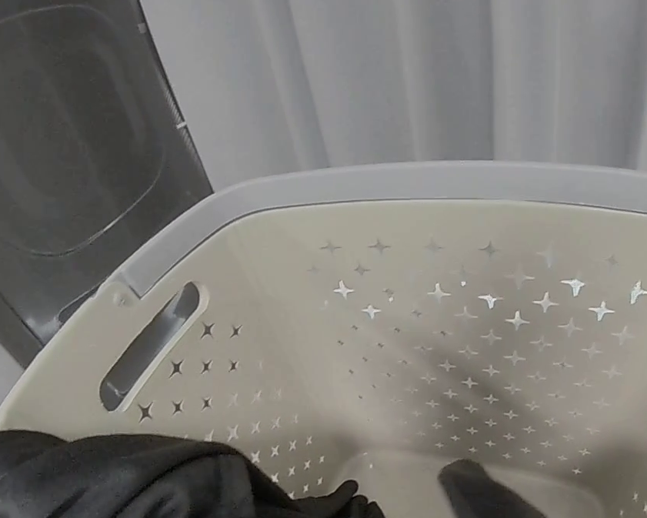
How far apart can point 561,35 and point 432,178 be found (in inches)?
12.81

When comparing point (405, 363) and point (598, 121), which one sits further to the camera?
point (598, 121)

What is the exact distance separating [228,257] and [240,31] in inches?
16.64

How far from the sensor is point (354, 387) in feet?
1.289

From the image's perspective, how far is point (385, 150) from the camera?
23.39 inches

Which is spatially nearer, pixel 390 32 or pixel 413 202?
pixel 413 202

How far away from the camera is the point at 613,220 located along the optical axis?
0.202 m

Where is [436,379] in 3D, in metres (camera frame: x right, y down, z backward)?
(0.100, 0.104, -0.336)

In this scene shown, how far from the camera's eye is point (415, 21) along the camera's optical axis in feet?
1.625

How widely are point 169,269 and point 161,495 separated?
0.176 m

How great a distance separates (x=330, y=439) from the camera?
0.428m

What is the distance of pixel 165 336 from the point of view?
0.280 m

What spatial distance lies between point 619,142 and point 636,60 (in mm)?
103

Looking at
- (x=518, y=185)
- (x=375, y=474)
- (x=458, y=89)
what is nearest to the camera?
(x=518, y=185)

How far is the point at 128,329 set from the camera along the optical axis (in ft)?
0.832

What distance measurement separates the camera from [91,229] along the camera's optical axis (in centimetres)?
45.7

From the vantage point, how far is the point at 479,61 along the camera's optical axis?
0.454 meters

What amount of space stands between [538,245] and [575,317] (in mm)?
60

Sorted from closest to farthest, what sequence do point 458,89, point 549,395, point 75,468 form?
1. point 75,468
2. point 549,395
3. point 458,89

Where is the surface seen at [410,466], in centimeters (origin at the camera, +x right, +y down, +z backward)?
(9.6, 23.8, -41.3)

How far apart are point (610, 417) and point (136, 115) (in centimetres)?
64.1

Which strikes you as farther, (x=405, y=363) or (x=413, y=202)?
(x=405, y=363)

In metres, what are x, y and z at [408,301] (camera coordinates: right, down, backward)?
(0.065, 0.031, -0.305)
